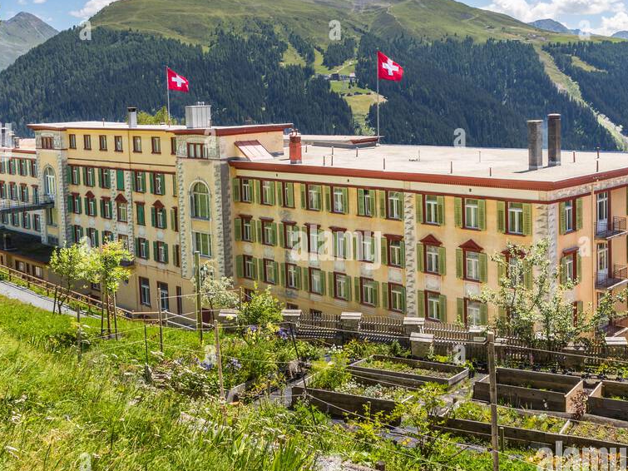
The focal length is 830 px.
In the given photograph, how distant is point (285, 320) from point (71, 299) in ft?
55.9

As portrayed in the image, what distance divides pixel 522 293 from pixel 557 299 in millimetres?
1456

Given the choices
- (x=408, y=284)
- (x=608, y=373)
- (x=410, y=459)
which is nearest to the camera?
(x=410, y=459)

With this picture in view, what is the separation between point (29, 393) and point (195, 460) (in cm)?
233

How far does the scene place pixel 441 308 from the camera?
42.5m

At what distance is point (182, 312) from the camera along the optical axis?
2232 inches

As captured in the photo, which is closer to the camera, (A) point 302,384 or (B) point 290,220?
(A) point 302,384

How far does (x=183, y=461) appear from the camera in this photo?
8.60 m

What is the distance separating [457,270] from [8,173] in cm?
5425

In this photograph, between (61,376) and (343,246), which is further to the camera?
(343,246)

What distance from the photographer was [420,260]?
43365 millimetres

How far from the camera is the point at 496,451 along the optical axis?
14006 mm

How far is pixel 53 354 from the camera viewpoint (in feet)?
45.3

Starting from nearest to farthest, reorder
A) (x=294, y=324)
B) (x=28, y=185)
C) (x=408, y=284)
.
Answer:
(x=294, y=324) < (x=408, y=284) < (x=28, y=185)

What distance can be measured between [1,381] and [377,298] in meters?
36.6

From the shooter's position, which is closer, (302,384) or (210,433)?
(210,433)

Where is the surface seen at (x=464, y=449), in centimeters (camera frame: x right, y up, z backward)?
(354, -503, -1903)

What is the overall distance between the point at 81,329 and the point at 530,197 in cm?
2539

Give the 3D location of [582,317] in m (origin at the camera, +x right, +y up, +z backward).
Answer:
(11.25, -3.43, -34.13)

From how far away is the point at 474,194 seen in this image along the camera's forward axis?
40.5 meters

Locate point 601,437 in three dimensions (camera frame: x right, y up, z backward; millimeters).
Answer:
(7686, -5380, -21558)

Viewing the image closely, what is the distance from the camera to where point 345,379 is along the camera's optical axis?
26124 mm

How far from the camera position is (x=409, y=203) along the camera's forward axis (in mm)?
43692
